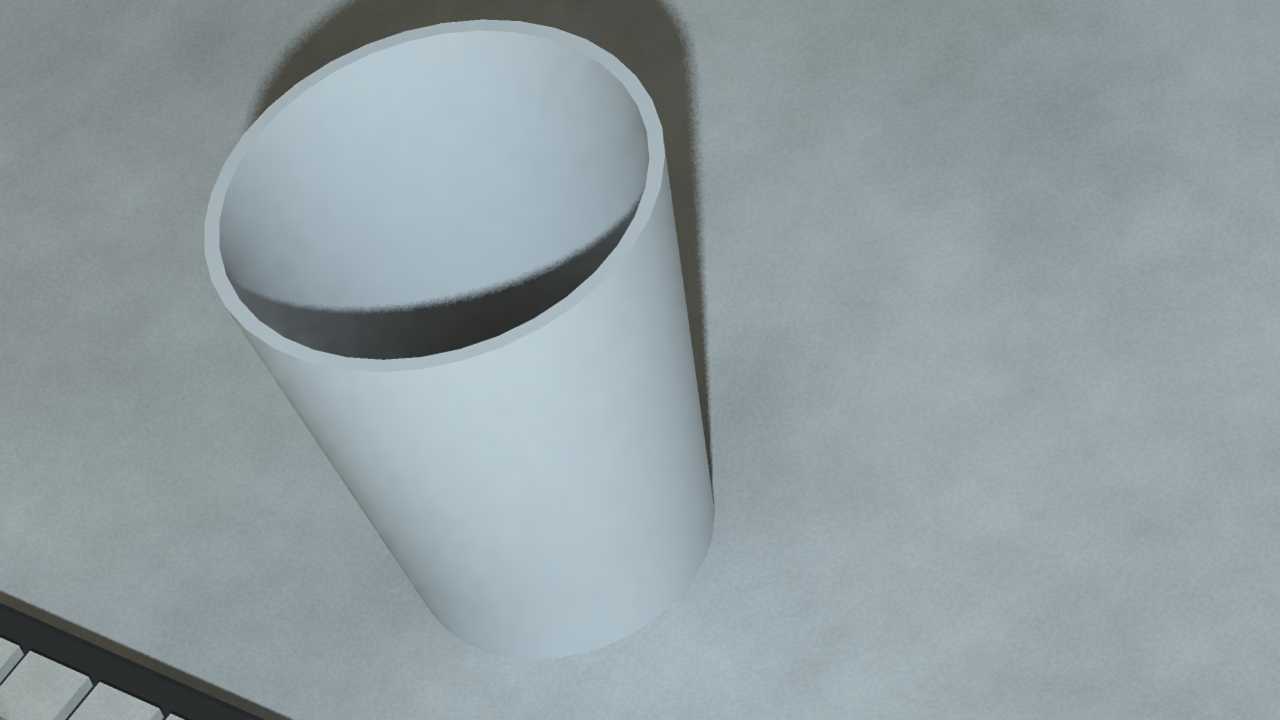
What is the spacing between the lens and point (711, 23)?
3.547ft

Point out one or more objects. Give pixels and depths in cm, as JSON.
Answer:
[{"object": "cup", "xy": [460, 246], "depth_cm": 97.6}]

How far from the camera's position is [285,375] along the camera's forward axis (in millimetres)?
907

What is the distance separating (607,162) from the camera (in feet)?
3.108

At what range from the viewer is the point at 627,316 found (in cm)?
90.3

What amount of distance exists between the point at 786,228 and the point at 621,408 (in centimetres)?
12.7

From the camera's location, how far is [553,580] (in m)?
0.947

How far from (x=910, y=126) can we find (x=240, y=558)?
0.174 metres

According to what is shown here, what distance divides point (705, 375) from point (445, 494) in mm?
107

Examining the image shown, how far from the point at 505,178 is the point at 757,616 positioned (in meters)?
0.101

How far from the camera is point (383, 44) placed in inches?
37.18

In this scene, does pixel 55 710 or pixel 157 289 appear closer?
pixel 55 710

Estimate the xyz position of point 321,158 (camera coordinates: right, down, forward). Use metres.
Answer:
(-0.063, -0.040, 0.950)

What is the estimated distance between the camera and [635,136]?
928mm

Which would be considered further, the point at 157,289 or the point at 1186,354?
the point at 157,289

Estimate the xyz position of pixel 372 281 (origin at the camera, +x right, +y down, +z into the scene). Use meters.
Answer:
(-0.054, -0.016, 0.970)

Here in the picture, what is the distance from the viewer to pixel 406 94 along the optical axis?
951 millimetres
